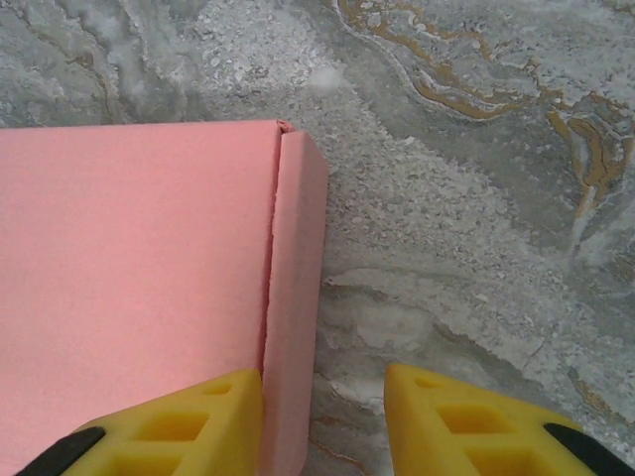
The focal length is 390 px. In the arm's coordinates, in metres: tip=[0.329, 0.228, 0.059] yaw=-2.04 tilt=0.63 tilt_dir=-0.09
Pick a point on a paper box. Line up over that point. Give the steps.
Paper box: pixel (130, 269)
Spot straight below the gripper: (354, 357)
Offset right in the picture ≈ -0.057 m
Offset up in the picture ≈ 0.030 m
Picture right, in the arm's axes = (cos(yaw), sin(yaw)) = (cos(-2.04), sin(-2.04)) = (-0.452, -0.892)
Picture up, in the arm's axes = (-sin(yaw), cos(yaw)) = (0.892, -0.452)
Move = offset right × picture right + offset up × picture up = -0.057 × (-0.452, -0.892) + 0.030 × (0.892, -0.452) = (0.053, 0.037) m
Target = tip + move = (0.329, 0.228) + (0.053, 0.037) = (0.382, 0.265) m
Length of the move = √(0.053² + 0.037²) = 0.065 m
Lined up before the move (within 0.02 m)? 0.065 ≥ 0.02, so no
